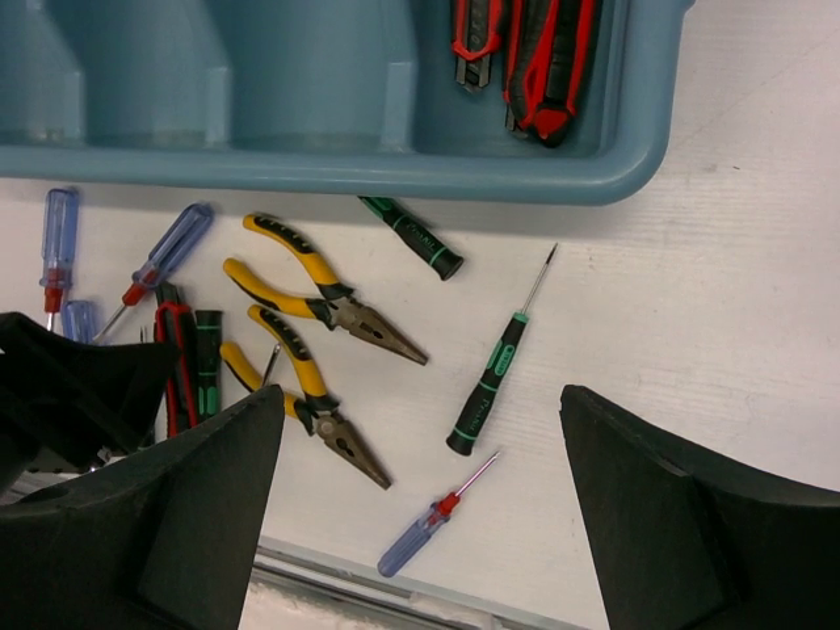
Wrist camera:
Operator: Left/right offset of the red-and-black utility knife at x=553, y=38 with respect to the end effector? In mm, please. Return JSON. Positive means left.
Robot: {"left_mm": -72}
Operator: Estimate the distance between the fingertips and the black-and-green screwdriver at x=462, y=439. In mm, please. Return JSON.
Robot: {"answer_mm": 191}
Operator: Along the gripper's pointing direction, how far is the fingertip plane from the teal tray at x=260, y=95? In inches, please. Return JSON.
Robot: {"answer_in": 10.0}
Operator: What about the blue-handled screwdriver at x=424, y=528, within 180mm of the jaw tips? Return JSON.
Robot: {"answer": false}
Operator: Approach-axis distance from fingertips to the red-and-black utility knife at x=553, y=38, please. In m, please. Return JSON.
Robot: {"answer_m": 0.212}
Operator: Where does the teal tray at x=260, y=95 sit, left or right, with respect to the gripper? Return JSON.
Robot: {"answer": "left"}
